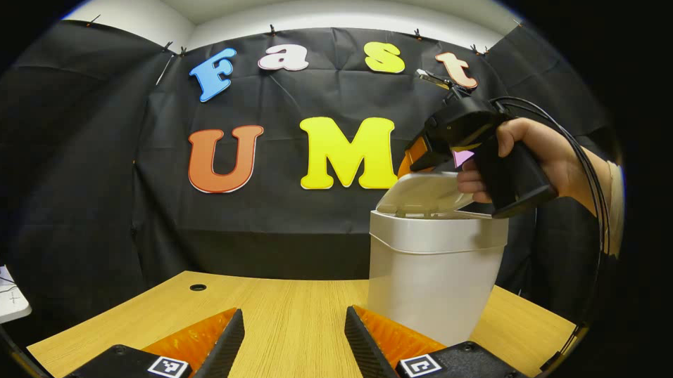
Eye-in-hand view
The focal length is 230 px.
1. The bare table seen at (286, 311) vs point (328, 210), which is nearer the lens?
bare table seen at (286, 311)
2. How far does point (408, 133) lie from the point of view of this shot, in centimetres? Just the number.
83.2
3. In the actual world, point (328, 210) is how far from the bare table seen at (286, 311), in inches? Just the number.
15.7
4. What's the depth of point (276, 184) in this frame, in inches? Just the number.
28.7
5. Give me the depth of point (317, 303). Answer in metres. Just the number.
0.485
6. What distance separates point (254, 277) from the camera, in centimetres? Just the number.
65.8
